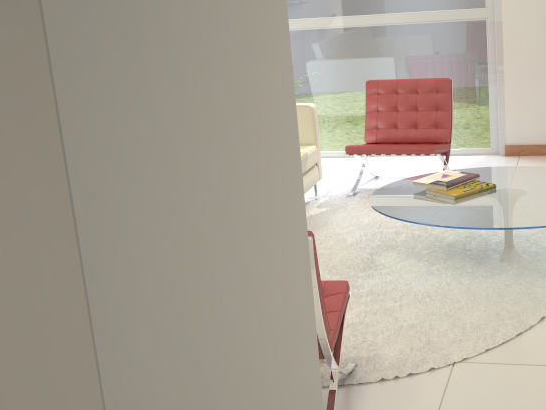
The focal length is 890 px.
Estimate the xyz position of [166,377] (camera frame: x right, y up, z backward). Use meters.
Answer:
(-0.14, -0.24, -1.25)

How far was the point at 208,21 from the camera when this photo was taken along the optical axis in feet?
4.52

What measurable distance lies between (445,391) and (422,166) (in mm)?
4076

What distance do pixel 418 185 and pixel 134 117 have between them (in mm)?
4105

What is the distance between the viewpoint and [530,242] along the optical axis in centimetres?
524

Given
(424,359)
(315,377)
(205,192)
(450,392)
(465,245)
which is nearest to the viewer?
(205,192)

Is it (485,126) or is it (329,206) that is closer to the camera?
(329,206)

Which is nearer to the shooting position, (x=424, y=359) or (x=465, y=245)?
(x=424, y=359)

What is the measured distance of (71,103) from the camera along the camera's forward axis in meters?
1.03

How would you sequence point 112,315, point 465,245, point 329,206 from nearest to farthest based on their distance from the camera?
point 112,315 < point 465,245 < point 329,206

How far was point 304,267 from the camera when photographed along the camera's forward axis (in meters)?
1.82

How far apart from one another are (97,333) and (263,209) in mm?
572

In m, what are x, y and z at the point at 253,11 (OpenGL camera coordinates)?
(-0.03, 0.34, -1.55)

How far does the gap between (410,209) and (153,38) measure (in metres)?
3.69

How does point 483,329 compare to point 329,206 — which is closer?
point 483,329

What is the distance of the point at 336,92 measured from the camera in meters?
8.00

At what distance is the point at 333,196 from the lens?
6.77 meters

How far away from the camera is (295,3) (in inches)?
311

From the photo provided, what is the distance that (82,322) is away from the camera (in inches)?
42.1

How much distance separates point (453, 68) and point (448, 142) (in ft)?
3.65

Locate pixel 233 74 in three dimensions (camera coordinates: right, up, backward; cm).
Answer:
(-6, 22, -147)

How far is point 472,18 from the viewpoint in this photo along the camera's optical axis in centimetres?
741

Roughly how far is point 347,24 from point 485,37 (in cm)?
122
